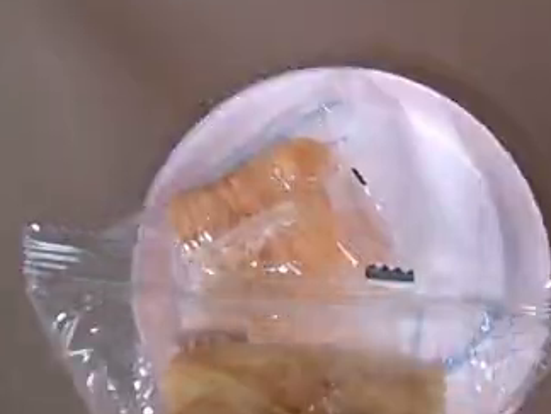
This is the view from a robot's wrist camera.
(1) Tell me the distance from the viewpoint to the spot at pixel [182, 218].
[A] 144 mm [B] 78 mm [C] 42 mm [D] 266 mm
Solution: D
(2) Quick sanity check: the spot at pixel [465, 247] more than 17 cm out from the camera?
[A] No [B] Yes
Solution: B
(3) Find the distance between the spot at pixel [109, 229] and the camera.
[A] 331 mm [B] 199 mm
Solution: A
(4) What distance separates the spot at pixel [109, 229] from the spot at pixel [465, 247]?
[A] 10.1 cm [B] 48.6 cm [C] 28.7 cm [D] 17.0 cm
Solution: D
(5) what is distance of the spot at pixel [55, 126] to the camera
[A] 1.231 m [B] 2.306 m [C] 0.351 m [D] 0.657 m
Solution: C
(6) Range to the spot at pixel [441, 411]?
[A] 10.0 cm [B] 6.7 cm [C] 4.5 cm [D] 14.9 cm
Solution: D
